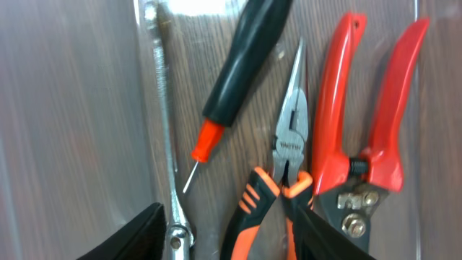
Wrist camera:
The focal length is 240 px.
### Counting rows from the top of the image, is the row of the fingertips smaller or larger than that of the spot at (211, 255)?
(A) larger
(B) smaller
B

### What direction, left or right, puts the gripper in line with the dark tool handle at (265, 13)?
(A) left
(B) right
B

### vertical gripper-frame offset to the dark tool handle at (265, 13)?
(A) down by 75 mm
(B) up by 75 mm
B

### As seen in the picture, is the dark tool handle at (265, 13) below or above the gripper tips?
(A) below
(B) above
B

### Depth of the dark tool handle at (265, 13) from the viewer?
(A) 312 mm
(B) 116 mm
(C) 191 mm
B

